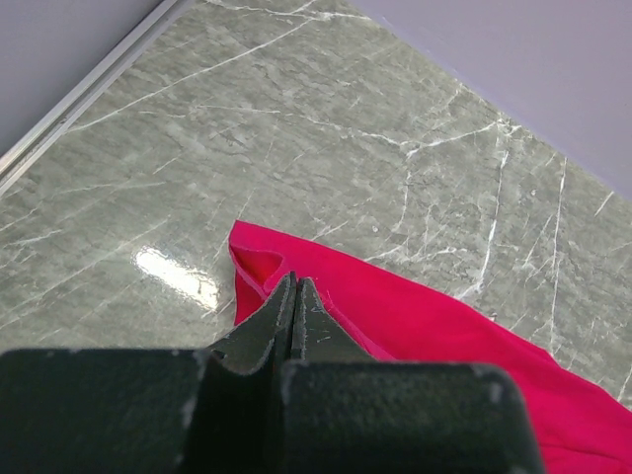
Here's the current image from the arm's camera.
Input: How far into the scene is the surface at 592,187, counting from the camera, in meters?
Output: Roughly 0.565 meters
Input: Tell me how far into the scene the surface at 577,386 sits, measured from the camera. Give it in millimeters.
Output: Roughly 440 millimeters
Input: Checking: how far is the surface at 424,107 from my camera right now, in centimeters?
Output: Roughly 51.6 centimeters
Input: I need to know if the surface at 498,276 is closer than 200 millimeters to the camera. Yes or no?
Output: No
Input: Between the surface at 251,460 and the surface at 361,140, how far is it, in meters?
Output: Roughly 0.446 meters
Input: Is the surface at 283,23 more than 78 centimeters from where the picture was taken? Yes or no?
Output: No
